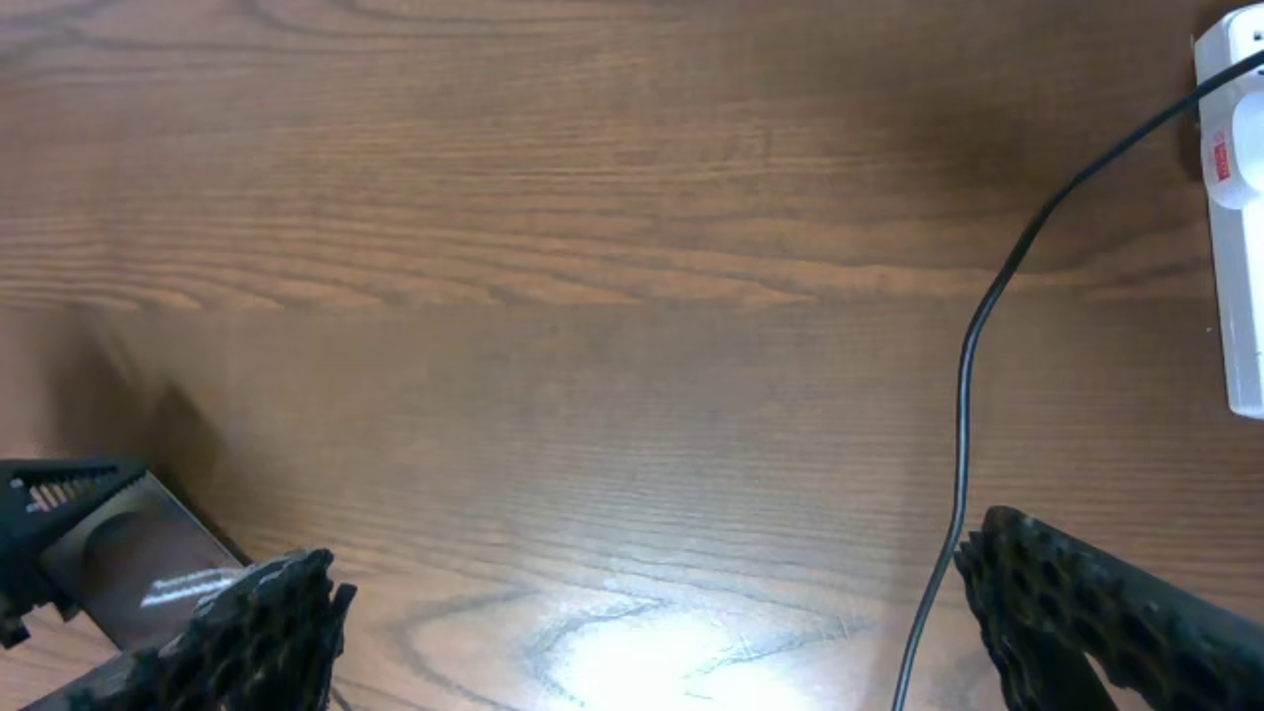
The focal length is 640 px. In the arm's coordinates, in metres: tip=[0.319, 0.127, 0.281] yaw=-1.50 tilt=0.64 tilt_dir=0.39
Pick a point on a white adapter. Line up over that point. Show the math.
White adapter: pixel (1231, 107)
Going straight down, the gripper lands at: (744, 499)
Error right in the picture ≈ 0.236 m
Error up in the picture ≈ 0.186 m
Picture right, in the arm's axes = (cos(yaw), sin(yaw)) = (cos(-1.50), sin(-1.50)) = (0.071, -0.997)
Picture up, in the arm's axes = (-sin(yaw), cos(yaw)) = (0.997, 0.071)
Move = error right × picture right + error up × picture up = 0.236 × (0.071, -0.997) + 0.186 × (0.997, 0.071) = (0.202, -0.222) m
Goal = tip + move = (0.319, 0.127) + (0.202, -0.222) = (0.521, -0.095) m
Distance to move = √(0.202² + (-0.222)²) = 0.300 m
Lined up before moving (within 0.02 m)? 0.300 ≥ 0.02, so no
